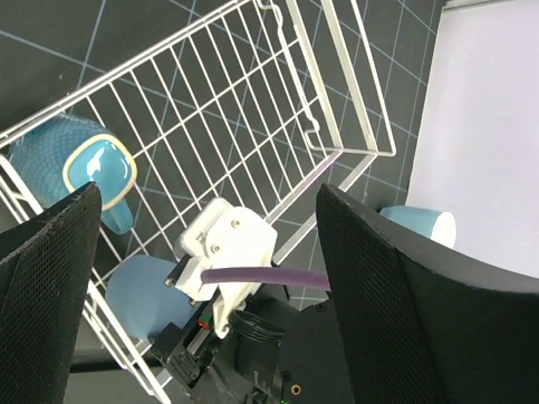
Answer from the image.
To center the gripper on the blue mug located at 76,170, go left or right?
left
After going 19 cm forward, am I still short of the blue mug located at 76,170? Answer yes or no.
no
